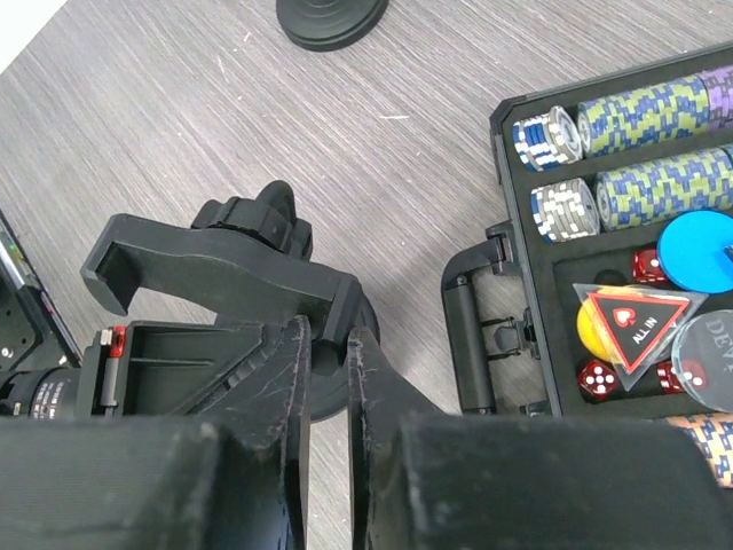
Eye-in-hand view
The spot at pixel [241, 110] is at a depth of 48cm.
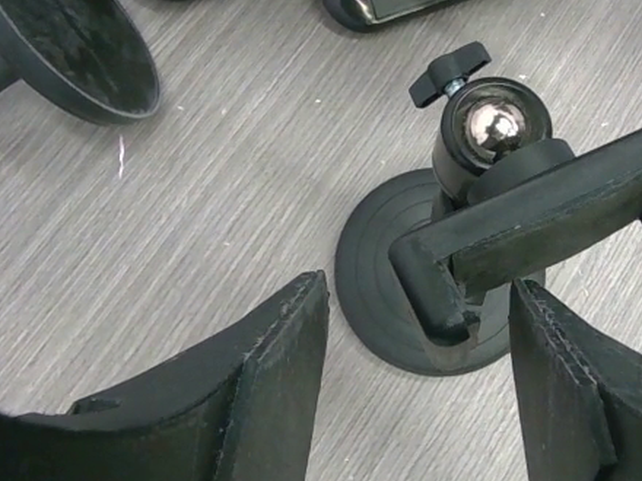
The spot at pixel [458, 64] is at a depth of 16cm.
